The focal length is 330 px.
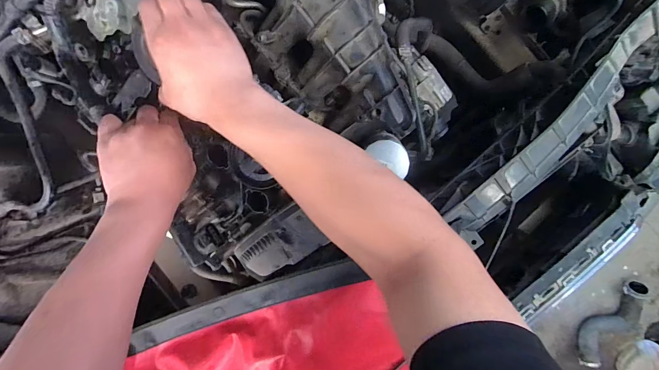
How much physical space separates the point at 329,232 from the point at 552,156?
38.3cm

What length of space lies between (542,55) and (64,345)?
0.846 meters

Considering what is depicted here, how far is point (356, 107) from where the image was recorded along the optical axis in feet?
1.588

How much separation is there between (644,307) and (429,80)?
1.473m

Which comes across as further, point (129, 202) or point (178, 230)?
point (178, 230)

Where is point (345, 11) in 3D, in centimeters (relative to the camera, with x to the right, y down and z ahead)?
(2.2, -23.0, 43.2)

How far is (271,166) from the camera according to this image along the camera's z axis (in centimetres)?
34.8

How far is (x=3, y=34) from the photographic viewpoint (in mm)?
471

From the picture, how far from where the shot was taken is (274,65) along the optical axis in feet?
1.598

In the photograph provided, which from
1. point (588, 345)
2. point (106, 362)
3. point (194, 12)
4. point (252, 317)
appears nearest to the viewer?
point (106, 362)

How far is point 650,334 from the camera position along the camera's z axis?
1.337 m

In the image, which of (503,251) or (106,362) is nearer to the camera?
(106,362)

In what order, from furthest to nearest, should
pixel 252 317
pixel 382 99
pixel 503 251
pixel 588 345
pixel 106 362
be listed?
pixel 588 345
pixel 503 251
pixel 252 317
pixel 382 99
pixel 106 362

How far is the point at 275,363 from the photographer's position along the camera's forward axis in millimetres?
506

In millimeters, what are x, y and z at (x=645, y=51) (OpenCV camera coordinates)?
(485, -206, 477)

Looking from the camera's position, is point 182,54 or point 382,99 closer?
point 182,54

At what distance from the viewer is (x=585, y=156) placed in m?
0.618

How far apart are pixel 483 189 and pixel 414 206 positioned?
230 millimetres

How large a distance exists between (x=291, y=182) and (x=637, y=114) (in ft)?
2.054

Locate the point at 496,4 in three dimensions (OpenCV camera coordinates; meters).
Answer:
(0.315, -0.339, 0.599)

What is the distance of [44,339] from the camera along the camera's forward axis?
297 millimetres

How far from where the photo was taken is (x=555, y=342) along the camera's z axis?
4.464 ft

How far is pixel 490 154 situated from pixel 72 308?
56.5cm
